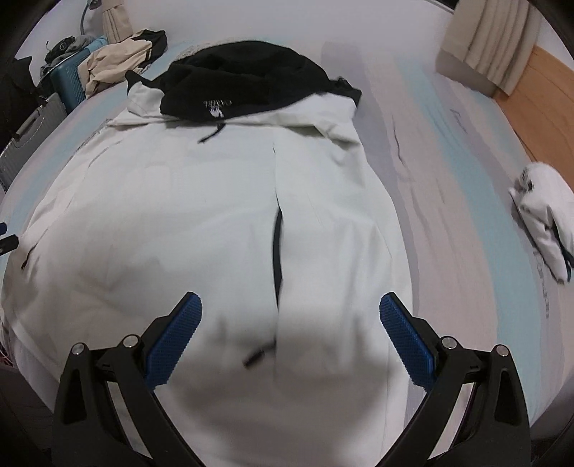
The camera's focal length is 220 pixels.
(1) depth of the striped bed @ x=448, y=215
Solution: 29 centimetres
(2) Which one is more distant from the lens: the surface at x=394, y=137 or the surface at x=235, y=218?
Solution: the surface at x=394, y=137
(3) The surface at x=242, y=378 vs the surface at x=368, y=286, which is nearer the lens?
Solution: the surface at x=242, y=378
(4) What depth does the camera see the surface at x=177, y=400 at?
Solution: 14 centimetres
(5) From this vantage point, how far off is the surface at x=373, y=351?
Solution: 18 centimetres
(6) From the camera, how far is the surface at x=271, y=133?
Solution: 34 centimetres
